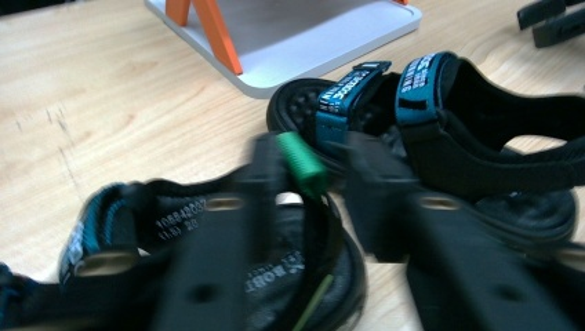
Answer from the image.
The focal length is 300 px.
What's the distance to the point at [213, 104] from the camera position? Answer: Roughly 0.252 m
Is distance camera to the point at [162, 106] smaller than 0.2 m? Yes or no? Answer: No
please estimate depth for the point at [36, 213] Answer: Roughly 0.182 m
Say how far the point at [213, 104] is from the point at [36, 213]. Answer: Roughly 0.140 m
